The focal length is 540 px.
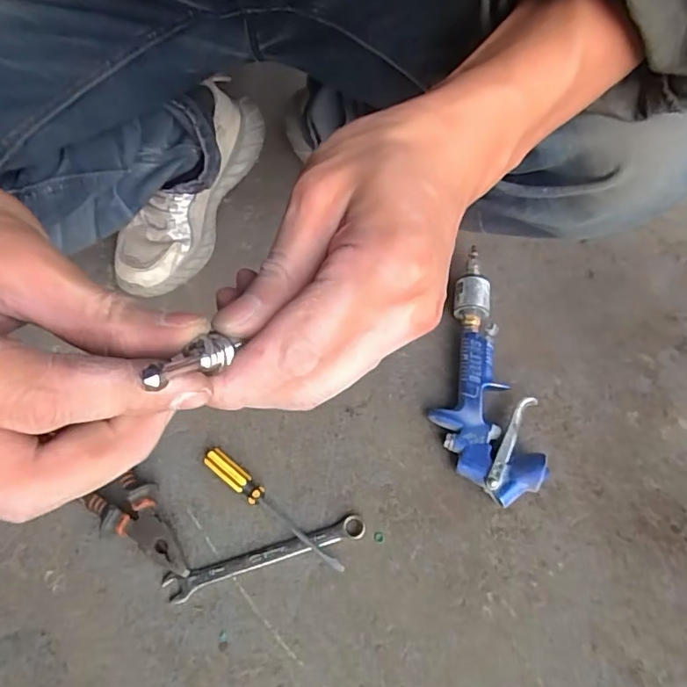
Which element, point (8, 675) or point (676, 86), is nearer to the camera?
point (676, 86)

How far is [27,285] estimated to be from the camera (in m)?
0.153

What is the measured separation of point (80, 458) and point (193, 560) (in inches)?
15.15

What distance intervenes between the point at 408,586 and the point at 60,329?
1.377 feet

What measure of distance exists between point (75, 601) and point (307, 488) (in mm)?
224

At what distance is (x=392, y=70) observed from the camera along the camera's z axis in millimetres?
380

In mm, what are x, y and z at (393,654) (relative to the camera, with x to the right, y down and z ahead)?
(42, 263, 458)

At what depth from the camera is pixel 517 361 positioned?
0.586 meters

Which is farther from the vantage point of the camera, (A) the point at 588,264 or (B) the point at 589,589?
(A) the point at 588,264

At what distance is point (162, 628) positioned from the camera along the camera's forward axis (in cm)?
46.6

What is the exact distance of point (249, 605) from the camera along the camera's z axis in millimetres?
475

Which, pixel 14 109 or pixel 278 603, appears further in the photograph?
pixel 278 603

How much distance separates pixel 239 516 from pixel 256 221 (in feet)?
1.203

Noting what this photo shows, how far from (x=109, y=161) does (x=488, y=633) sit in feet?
1.659

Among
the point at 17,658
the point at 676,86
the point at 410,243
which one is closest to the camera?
the point at 410,243

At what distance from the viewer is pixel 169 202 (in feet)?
1.940

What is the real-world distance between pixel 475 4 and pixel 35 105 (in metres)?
0.279

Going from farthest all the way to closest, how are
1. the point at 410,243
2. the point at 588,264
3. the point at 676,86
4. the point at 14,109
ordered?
1. the point at 588,264
2. the point at 14,109
3. the point at 676,86
4. the point at 410,243

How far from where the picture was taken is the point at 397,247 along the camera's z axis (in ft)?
0.536

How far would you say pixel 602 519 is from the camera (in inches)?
20.07

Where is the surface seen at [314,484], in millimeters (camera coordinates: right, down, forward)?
(-28, 137, 528)

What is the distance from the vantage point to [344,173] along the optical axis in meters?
0.179

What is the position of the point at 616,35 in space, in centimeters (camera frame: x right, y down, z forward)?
(11.1, -12.5, 22.0)
